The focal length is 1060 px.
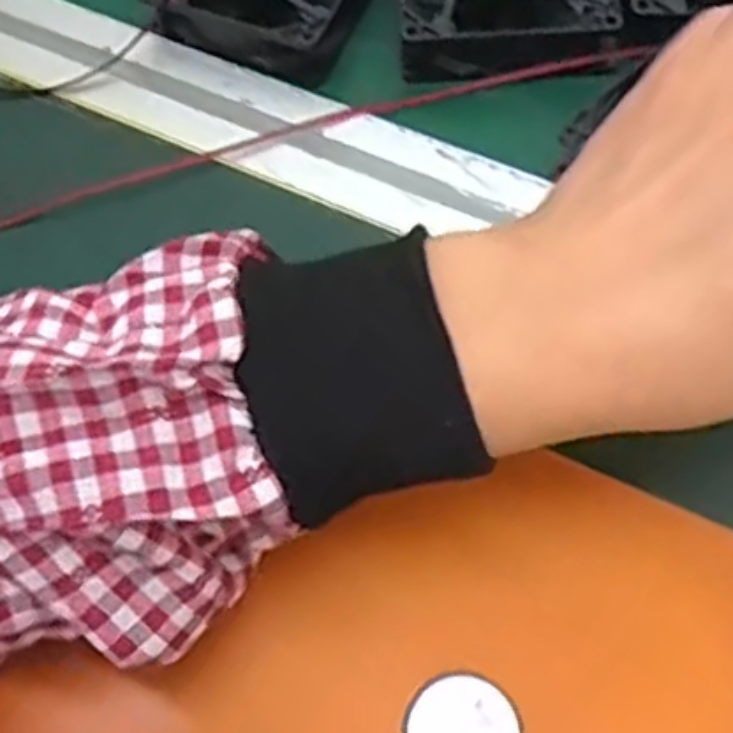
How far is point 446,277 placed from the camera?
0.798 ft

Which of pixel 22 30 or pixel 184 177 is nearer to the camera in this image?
pixel 184 177

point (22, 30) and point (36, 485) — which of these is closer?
point (36, 485)

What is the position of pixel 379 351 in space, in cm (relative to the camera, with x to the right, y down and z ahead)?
(0.4, -0.5, 31.2)

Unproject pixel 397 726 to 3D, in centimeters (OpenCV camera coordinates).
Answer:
(0.8, 9.1, 27.9)

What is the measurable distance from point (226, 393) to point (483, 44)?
205 millimetres

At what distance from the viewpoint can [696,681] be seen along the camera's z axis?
281 millimetres

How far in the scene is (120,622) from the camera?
0.813ft

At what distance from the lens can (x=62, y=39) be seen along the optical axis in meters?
0.546

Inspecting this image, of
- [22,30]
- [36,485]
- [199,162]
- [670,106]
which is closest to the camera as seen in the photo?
[36,485]

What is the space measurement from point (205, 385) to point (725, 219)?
119mm

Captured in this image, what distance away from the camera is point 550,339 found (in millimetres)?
237

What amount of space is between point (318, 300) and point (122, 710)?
0.390 ft

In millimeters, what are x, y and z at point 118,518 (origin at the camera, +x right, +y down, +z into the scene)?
(-53, 32, 227)

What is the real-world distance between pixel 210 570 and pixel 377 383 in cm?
8.5

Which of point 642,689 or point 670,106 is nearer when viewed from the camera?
point 670,106

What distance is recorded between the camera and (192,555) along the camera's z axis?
0.250m

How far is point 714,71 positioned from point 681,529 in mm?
123

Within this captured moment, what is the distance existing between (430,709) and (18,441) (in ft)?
0.412

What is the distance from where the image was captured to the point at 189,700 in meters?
0.282

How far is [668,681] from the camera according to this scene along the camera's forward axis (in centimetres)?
28.1

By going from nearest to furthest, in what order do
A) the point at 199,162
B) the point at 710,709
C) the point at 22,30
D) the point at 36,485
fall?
the point at 36,485, the point at 710,709, the point at 199,162, the point at 22,30

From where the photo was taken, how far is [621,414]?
24.6 cm
